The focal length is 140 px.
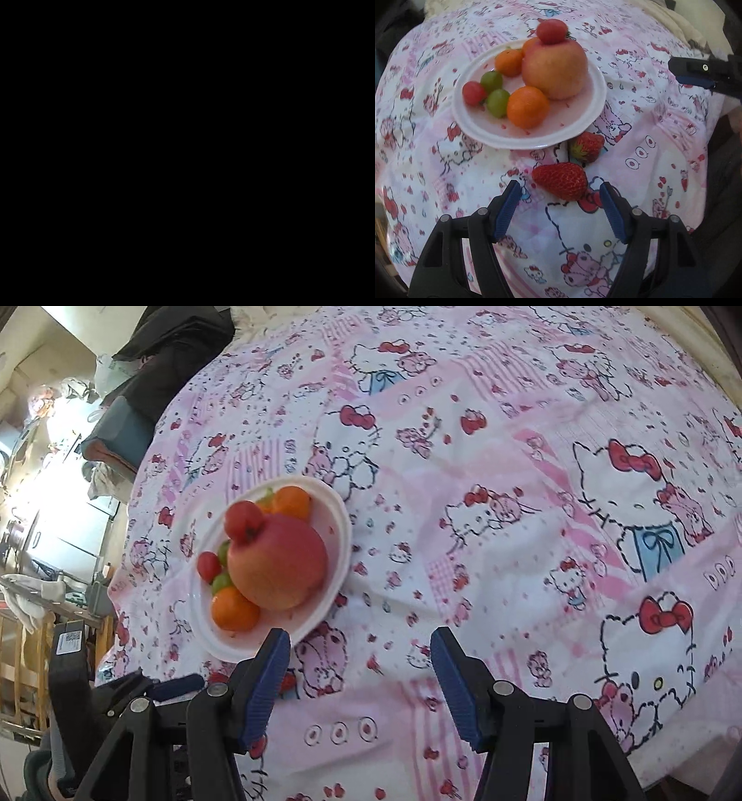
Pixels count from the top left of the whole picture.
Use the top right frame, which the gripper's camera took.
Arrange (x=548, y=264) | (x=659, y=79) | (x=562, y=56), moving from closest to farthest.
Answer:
1. (x=548, y=264)
2. (x=562, y=56)
3. (x=659, y=79)

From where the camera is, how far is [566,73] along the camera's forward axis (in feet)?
0.411

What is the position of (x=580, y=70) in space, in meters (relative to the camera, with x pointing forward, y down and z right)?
(0.129, -0.079, 0.022)

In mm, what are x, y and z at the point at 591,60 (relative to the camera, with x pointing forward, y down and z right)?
(198, -143, 53)

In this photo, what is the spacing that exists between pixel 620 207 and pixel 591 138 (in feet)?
0.230

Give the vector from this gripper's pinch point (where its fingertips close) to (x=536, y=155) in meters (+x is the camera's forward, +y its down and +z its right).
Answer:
(0.002, -0.027, -0.022)

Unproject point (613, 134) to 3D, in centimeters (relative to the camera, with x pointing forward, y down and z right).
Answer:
(16.4, -1.5, 6.6)

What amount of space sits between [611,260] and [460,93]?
10.18 inches

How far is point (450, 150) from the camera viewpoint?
12.5 centimetres

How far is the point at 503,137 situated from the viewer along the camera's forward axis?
5.15 inches

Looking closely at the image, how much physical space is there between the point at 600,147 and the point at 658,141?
0.103 meters

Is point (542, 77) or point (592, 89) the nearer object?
point (542, 77)

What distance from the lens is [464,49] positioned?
16.3cm

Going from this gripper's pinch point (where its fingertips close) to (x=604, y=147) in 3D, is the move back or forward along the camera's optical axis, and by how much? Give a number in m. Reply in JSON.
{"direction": "forward", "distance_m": 0.027}

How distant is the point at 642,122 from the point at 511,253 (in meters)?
0.215

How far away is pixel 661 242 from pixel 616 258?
0.077m

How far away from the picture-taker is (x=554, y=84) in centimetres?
13.3

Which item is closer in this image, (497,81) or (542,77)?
(542,77)

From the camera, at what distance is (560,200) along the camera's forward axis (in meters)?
0.127

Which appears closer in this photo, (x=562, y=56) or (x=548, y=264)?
(x=548, y=264)

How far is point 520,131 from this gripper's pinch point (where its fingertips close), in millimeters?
67

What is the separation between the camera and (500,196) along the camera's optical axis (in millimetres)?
87

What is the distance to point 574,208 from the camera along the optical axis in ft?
0.414

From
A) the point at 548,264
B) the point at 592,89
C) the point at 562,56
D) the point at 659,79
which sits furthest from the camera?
the point at 659,79

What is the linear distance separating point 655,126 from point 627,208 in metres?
0.151

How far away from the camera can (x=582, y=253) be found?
10.3cm

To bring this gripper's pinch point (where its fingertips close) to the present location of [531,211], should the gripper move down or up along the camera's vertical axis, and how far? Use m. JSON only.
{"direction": "down", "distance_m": 0.023}
